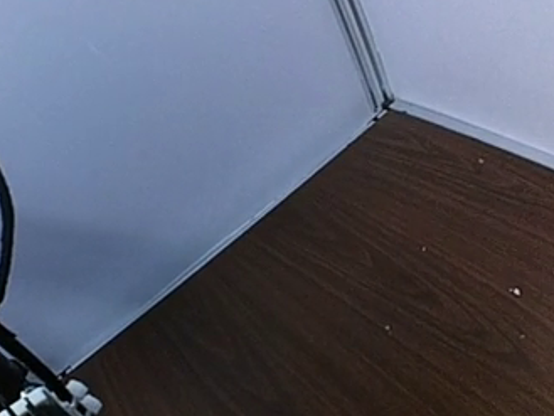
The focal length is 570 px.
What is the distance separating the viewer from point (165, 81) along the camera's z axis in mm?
709

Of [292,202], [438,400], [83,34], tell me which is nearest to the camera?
[438,400]

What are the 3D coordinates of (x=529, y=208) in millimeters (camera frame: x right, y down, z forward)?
(297, 0, 629)

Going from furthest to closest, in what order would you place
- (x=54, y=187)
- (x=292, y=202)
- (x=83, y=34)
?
(x=292, y=202) > (x=54, y=187) > (x=83, y=34)

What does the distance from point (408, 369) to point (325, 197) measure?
299 mm

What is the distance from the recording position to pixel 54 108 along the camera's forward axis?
0.64 metres

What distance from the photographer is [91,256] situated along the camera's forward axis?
73.2cm

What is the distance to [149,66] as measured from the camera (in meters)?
0.69

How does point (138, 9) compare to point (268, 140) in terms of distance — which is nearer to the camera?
point (138, 9)

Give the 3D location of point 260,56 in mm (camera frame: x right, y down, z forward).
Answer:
(-21, -210, 778)

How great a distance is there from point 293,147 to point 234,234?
0.17 metres

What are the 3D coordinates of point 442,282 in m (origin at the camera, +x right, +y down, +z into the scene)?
(0.181, 0.079, 0.605)

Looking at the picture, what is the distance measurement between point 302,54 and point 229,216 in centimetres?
26.1

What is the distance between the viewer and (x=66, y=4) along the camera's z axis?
1.967 feet

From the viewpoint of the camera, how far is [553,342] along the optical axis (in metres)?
0.50

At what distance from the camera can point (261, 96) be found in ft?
2.63

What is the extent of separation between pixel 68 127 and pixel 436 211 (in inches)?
18.08

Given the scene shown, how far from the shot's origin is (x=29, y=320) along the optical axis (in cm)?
71.1

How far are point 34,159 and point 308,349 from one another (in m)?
0.39

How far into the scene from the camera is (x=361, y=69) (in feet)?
2.92

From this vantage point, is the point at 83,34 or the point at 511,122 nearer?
the point at 83,34

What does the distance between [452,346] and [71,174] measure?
1.592ft
